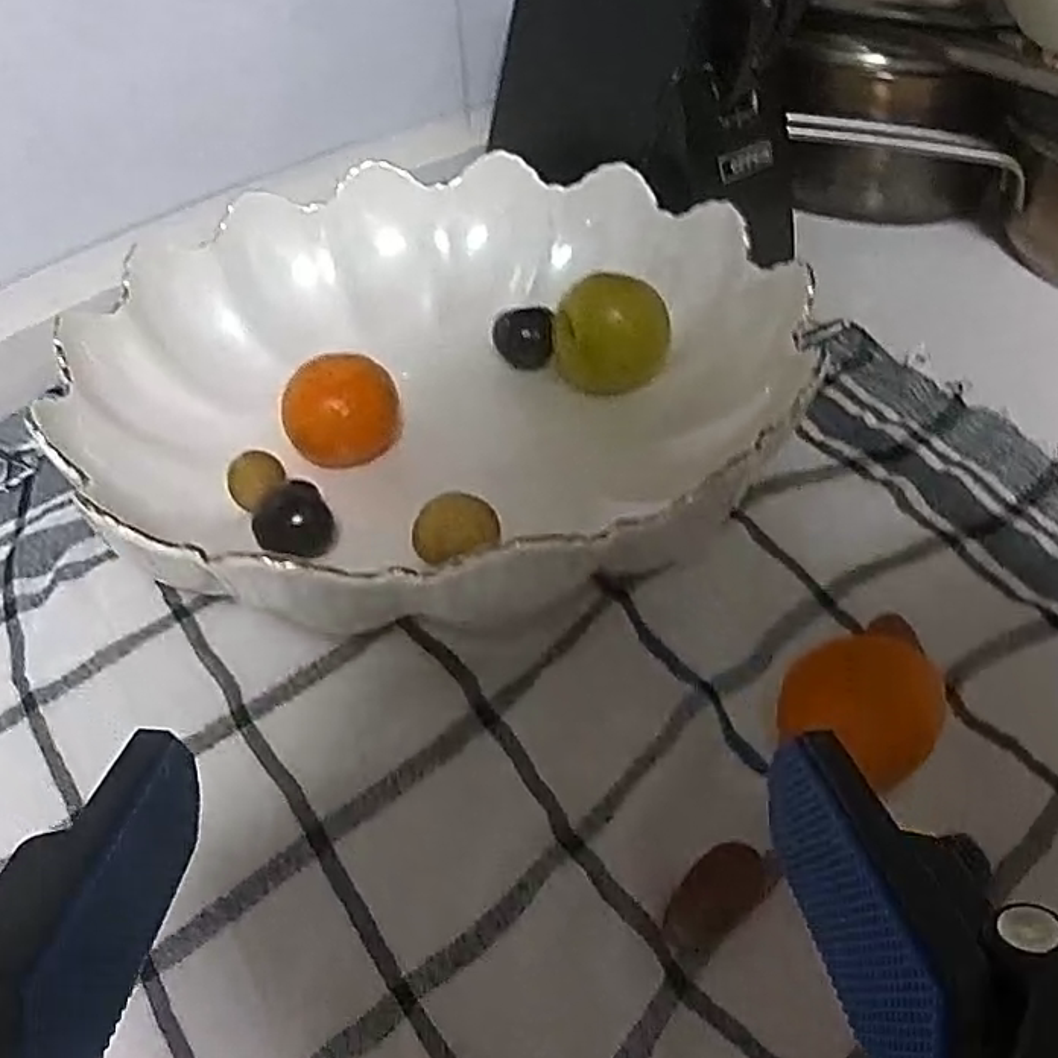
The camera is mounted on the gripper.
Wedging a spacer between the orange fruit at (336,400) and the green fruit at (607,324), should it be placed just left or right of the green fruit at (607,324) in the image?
left

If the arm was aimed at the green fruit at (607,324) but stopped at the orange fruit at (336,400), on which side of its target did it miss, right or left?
left

